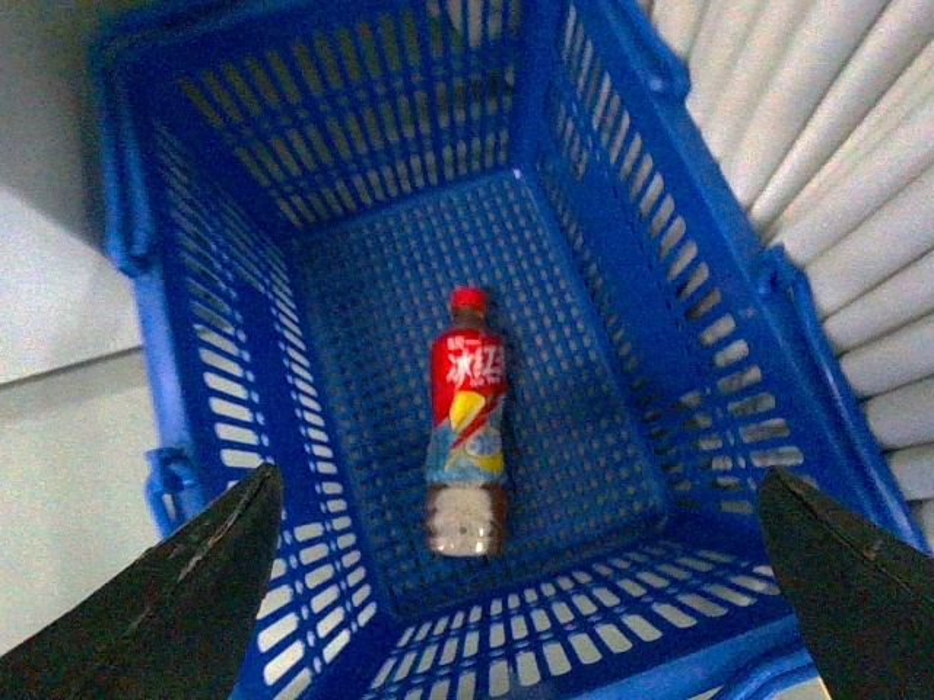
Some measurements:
Left or right: in which direction does the blue basket located at column 318, row 166 need to move to be horizontally centred, with the camera kept still?
Answer:
Right.
To place the drink at the blue basket located at column 318, row 166, which direction across the image would it travel, left or right?
Answer:
Left.
In terms of width, is the drink smaller than 3 cm? (Y/N)
Answer:
N.
